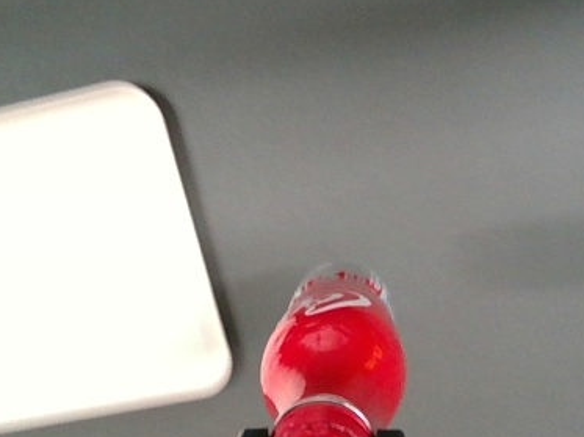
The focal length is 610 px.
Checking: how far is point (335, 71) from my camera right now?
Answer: 46.1 centimeters.
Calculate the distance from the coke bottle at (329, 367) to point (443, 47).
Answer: 33.5 centimeters.
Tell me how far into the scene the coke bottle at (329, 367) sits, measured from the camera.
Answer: 17.8 centimeters.
